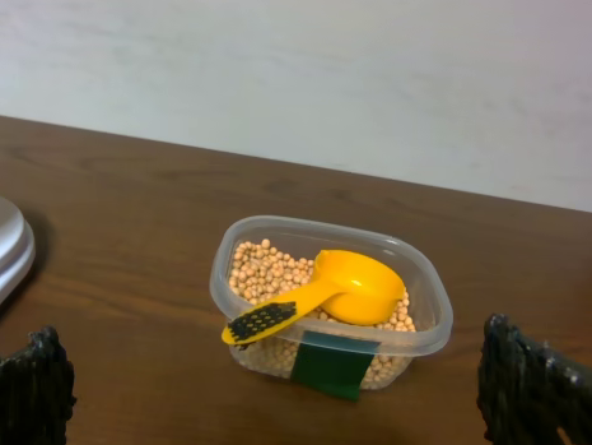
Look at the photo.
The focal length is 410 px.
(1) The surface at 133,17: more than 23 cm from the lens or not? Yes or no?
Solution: Yes.
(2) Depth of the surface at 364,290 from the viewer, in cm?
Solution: Around 29.1 cm.
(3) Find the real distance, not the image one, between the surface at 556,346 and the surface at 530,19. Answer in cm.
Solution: Around 41.3 cm.
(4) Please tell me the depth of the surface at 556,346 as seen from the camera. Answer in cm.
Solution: Around 39.0 cm.
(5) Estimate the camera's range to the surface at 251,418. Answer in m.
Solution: Around 0.259 m.
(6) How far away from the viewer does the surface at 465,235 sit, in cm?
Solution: Around 54.1 cm.
